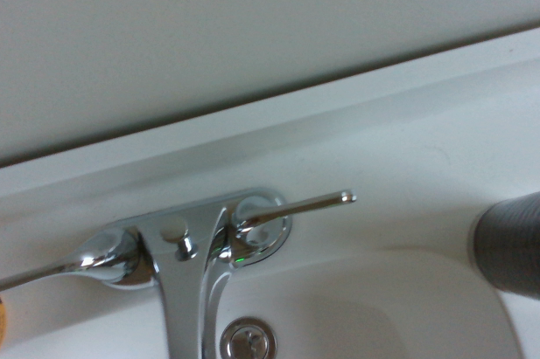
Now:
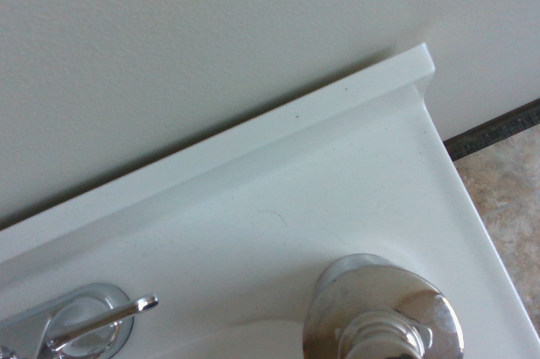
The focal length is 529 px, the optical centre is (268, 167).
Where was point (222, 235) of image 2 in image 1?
[386, 163]
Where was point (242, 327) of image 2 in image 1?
[393, 251]
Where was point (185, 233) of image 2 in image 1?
[351, 156]
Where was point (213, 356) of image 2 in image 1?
[362, 273]
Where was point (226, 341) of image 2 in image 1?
[375, 261]
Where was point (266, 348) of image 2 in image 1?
[413, 275]
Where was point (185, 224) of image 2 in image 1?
[352, 148]
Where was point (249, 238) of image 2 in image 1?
[412, 170]
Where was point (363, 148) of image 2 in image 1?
[537, 104]
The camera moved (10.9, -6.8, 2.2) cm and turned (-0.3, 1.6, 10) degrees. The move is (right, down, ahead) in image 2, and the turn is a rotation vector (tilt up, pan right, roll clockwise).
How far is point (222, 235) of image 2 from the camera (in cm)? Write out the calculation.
Same point in image 1: (386, 163)
Lens distortion: small
With the camera's turn undone = (386, 163) rotated by (0.3, -1.6, -10) degrees = (368, 141)
Shift in x = 368 - 222 = 146 px
Pixels from centre = 368 - 268 = 100 px
Depth = (focal length * move right - pixels from centre * move ahead) / shift = (529 * 10.9 - 100 * 2.2) / 146 = (5766.1 - 220) / 146 = 5546.1 / 146 = 38.0 cm
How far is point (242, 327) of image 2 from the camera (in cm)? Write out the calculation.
Same point in image 1: (393, 251)
Lens distortion: small
With the camera's turn undone = (393, 251) rotated by (0.3, -1.6, -10) degrees = (390, 226)
Shift in x = 390 - 242 = 148 px
Pixels from centre = 390 - 268 = 122 px
Depth = (focal length * move right - pixels from centre * move ahead) / shift = (529 * 10.9 - 122 * 2.2) / 148 = (5766.1 - 268.4) / 148 = 5497.7 / 148 = 37.1 cm
